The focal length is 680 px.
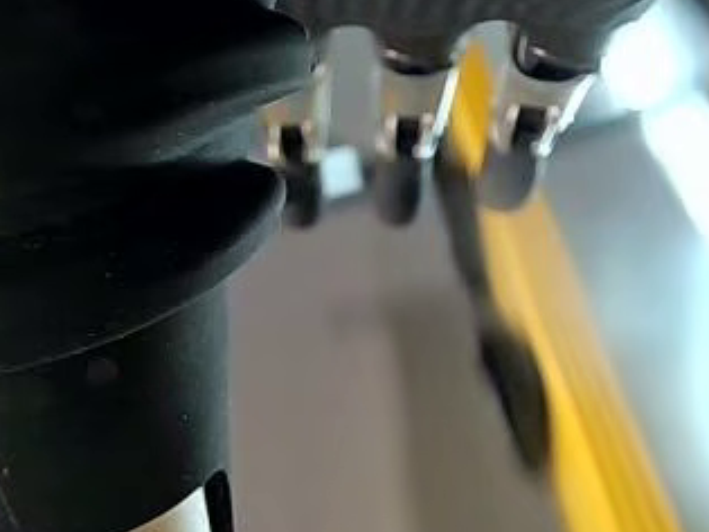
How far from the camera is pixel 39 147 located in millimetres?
58

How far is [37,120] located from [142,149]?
10 mm

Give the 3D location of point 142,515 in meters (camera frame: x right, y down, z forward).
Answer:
(-0.027, 0.032, 0.084)

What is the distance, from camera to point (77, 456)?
0.248 feet

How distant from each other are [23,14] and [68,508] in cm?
5.5

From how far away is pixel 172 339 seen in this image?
3.03 inches

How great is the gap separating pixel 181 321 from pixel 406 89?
0.114m

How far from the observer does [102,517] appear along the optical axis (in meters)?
0.080

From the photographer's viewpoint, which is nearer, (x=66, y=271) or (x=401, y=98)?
(x=66, y=271)

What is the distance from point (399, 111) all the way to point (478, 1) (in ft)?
0.209

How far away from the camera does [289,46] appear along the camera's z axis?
7.1 centimetres

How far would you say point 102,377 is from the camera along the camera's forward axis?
0.074 m

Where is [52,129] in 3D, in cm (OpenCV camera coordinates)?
(-2.6, -1.2, 5.8)

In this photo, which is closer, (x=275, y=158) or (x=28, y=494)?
(x=28, y=494)

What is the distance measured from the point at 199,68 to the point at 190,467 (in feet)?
0.168

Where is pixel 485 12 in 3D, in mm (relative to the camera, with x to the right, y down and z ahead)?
(22, -43, 121)

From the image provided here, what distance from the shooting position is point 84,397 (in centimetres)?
7.3

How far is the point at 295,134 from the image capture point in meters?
0.165

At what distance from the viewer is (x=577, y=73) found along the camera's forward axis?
0.151 m
